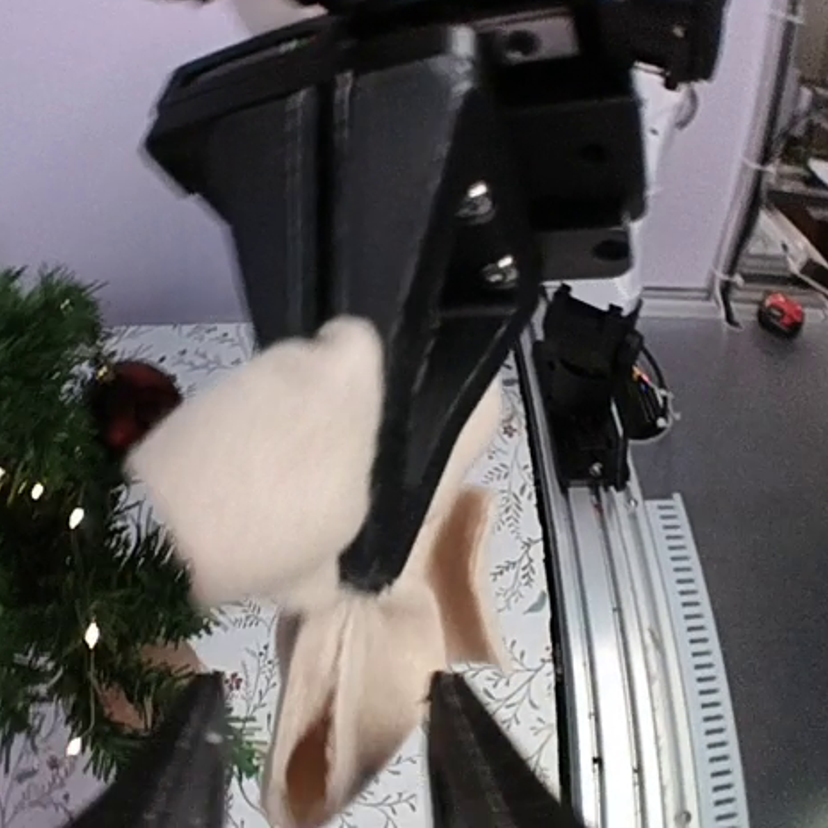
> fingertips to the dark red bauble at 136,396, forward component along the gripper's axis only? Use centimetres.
16.0 centimetres in the pointing direction.
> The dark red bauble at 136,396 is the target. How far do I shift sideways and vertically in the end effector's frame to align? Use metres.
Move 0.081 metres to the left and 0.020 metres down.
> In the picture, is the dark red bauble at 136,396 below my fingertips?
No.
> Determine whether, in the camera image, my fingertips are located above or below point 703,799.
In the camera image, the fingertips are above point 703,799.
